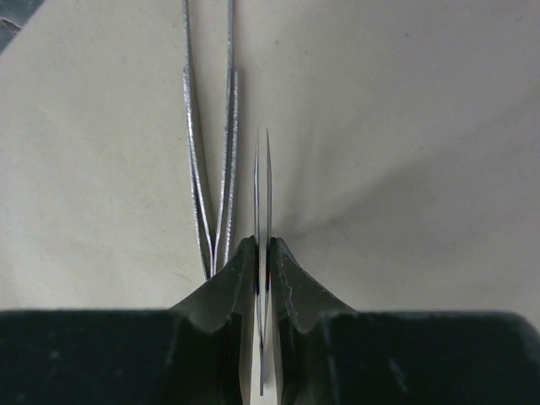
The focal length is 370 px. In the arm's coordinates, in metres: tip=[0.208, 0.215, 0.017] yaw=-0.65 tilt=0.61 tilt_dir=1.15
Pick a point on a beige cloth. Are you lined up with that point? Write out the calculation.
Beige cloth: pixel (440, 109)
Spot straight below the gripper: (264, 239)
Offset right in the picture ≈ 0.063 m
Offset up in the picture ≈ 0.054 m
Picture right, in the arm's axes = (cos(yaw), sin(yaw)) = (cos(-0.65), sin(-0.65)) = (0.796, -0.605)
Picture up, in the arm's axes = (-sin(yaw), cos(yaw)) = (0.605, 0.796)
Move = offset right · picture right + offset up · picture up = 0.063 · (0.796, -0.605) + 0.054 · (0.605, 0.796) = (0.083, 0.005) m
Goal = tip + move = (0.208, 0.215) + (0.083, 0.005) = (0.291, 0.220) m
Distance to move = √(0.083² + 0.005²) = 0.083 m
Lined up (within 0.02 m)? 0.083 ≥ 0.02, so no
